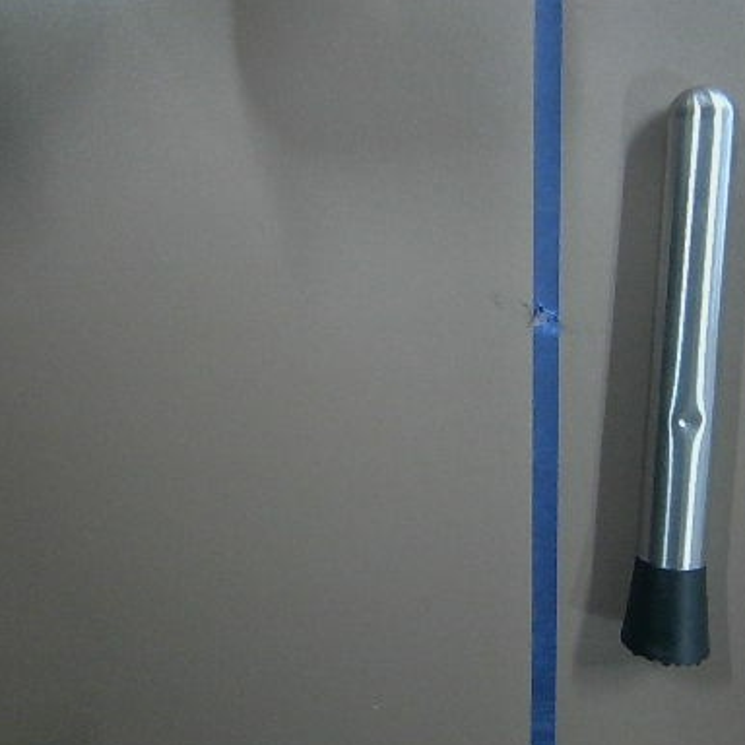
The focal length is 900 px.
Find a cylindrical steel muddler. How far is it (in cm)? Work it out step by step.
Location: (689, 369)
Edge pixels: (664, 663), (692, 90)
Span in the image = sqrt((692 - 664)**2 + (663 - 90)**2) = 574 px
Actual span ~ 20.6 cm
Depth = focal length * actual span / span in the image = 900 * 20.6 / 574 = 32.3 cm
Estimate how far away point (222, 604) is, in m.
0.361
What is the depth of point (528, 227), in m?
0.338
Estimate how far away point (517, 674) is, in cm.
35.8
